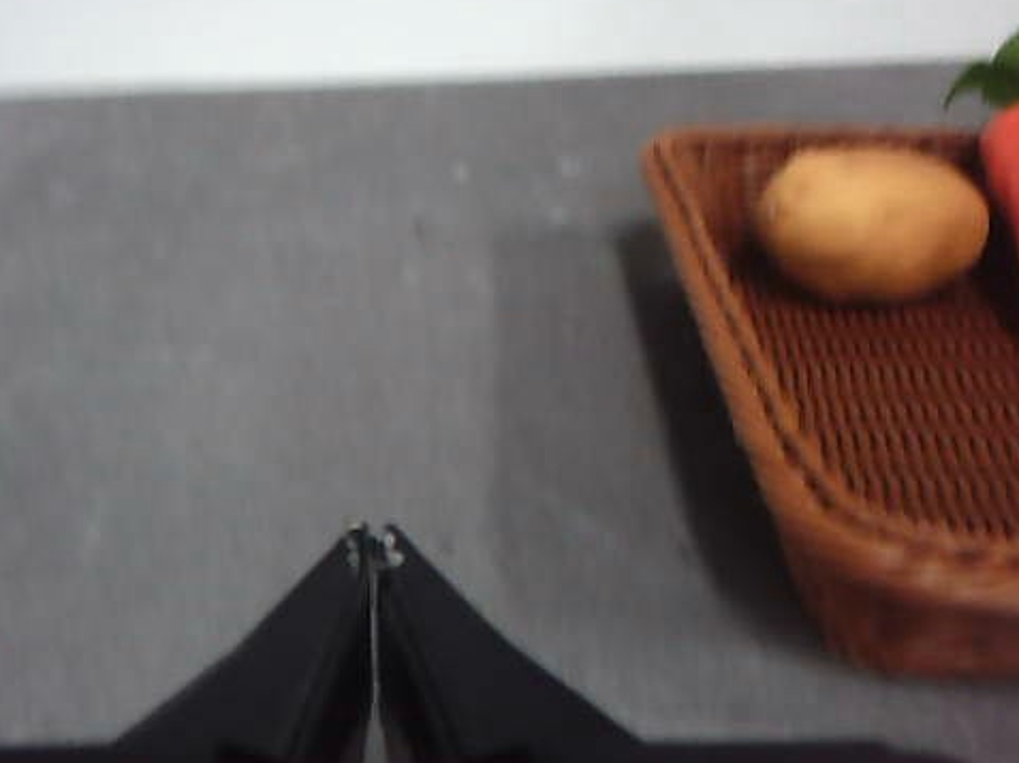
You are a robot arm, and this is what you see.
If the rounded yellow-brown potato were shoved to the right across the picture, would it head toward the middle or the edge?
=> the edge
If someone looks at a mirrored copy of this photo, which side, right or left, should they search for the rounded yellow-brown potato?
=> left
